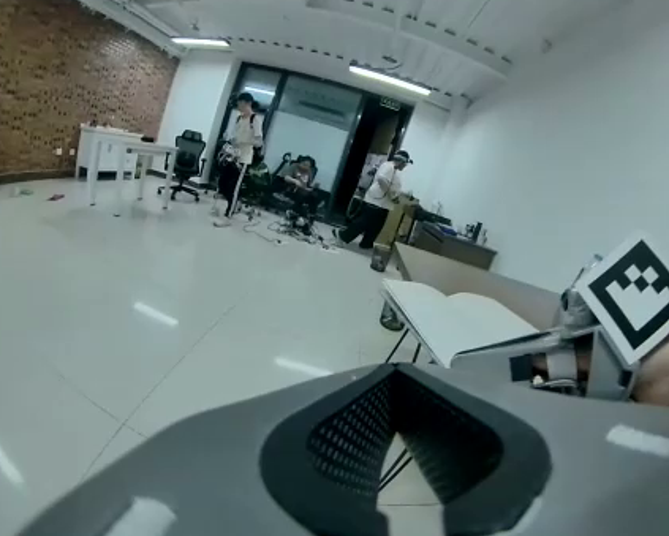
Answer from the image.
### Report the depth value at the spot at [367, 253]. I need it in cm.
317.8 centimeters

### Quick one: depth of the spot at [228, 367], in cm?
105.2 centimeters

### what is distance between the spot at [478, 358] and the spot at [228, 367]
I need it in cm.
113.7 centimeters

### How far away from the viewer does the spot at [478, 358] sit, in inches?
6.4 inches

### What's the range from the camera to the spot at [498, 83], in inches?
77.1 inches

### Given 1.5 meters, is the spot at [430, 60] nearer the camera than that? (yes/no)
no

